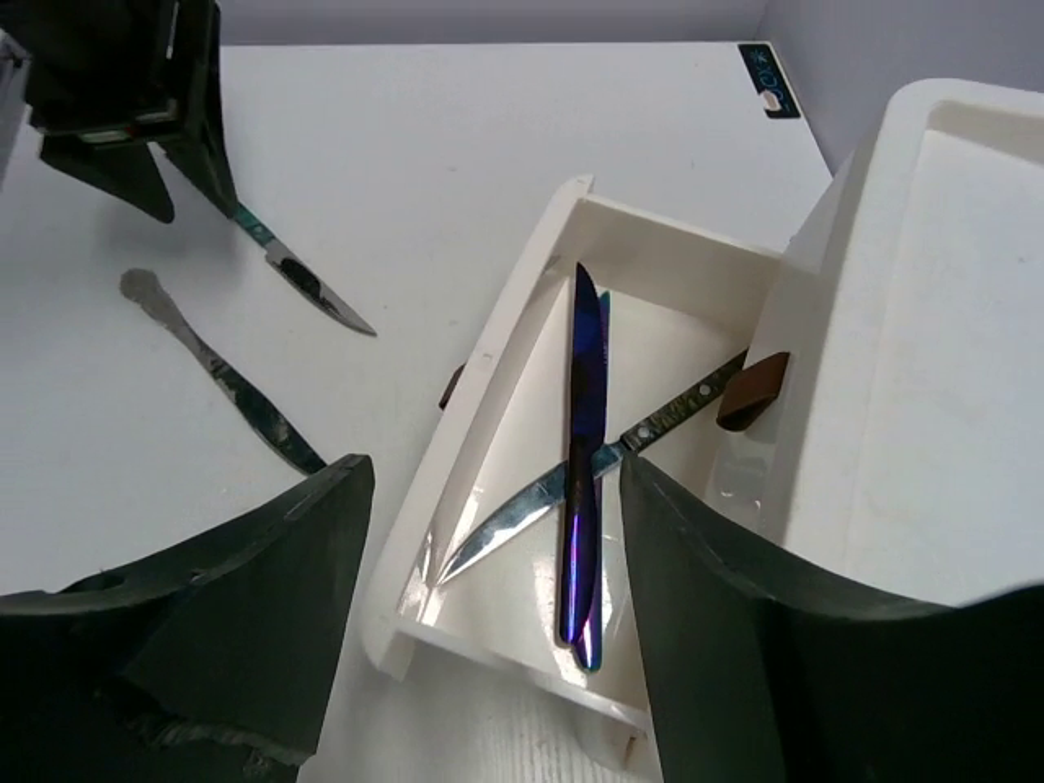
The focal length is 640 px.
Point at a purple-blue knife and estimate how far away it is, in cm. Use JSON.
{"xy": [589, 367], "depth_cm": 35.8}
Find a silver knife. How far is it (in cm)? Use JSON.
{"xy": [545, 493], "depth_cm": 32.9}
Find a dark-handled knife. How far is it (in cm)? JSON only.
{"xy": [139, 284], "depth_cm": 46.7}
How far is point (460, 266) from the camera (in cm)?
49.8
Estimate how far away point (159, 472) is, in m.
0.408
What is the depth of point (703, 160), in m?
0.571
